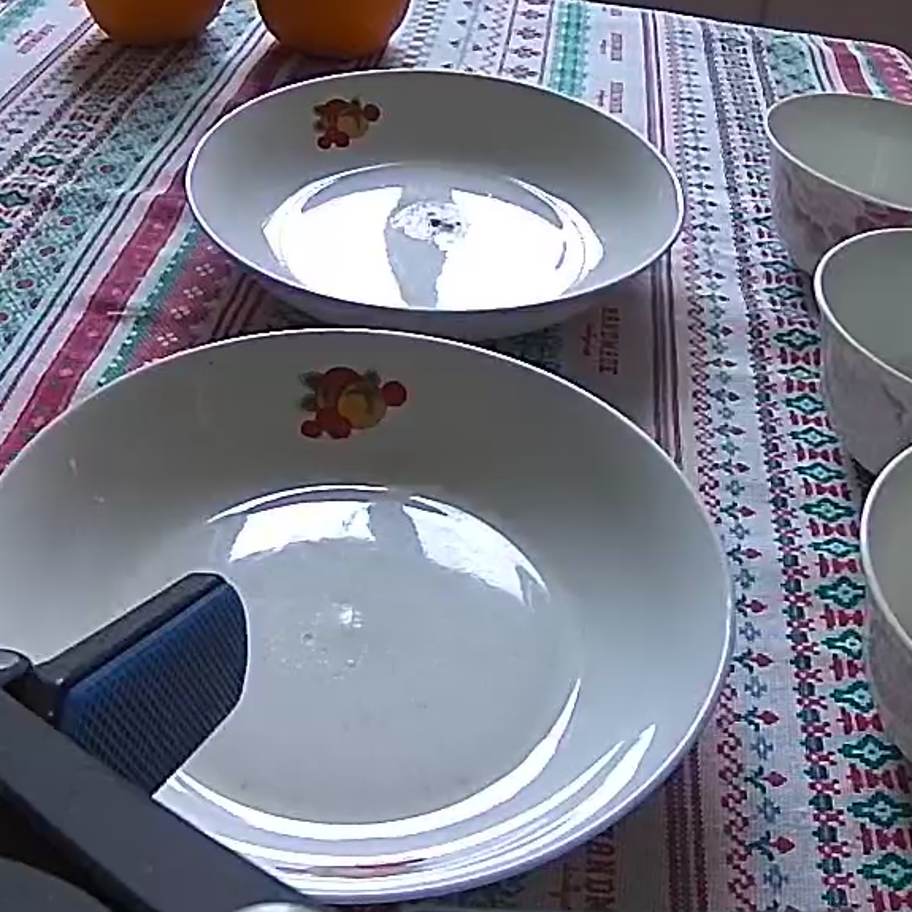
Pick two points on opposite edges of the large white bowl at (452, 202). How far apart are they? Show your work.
Actual size ≈ 17.9 cm
Opposite edges: (187, 170), (675, 232)
Size in pixels = √((675 - 187)² + (232 - 170)²) = 492 px
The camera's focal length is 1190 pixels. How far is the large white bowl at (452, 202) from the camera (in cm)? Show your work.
Depth = focal length · actual size / size in pixels = 1190 · 17.9 / 492 = 43.3 cm
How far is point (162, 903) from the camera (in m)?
0.058
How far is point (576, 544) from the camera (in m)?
0.306
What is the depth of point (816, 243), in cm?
43.4
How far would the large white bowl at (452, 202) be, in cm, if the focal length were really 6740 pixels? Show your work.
Depth = focal length · actual size / size in pixels = 6740 · 17.9 / 492 = 245.2 cm
